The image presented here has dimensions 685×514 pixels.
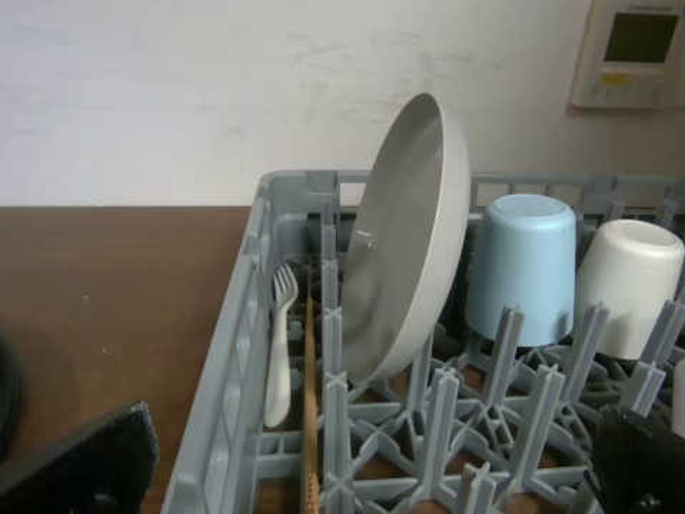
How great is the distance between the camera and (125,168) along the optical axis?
593 mm

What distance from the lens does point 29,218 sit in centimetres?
58.1

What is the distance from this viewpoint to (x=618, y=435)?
83mm

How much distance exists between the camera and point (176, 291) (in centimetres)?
44.9

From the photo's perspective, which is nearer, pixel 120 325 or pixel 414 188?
pixel 414 188

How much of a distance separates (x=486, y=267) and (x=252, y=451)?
0.592 ft

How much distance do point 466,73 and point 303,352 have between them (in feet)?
1.322

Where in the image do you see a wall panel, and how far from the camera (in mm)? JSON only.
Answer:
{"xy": [649, 52], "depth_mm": 550}

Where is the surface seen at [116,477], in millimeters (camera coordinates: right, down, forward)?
(-40, 39, 84)

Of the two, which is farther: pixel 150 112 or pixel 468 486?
pixel 150 112

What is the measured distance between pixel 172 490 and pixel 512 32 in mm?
573

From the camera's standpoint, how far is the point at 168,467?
0.926 feet

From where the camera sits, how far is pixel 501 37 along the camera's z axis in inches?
21.17

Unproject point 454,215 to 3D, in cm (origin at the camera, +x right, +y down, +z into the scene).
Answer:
(5.2, -1.9, 21.3)

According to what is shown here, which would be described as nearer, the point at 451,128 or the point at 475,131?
the point at 451,128

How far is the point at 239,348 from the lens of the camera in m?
0.247

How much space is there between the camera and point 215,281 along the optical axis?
1.526ft

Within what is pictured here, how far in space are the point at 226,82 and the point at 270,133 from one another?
7.6 cm
